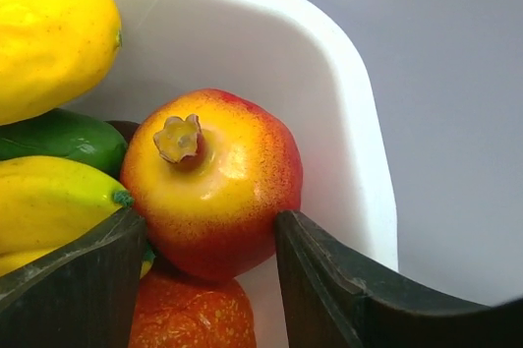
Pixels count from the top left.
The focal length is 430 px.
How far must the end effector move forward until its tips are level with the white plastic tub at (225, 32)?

8 centimeters

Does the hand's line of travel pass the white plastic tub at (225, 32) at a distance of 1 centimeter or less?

no

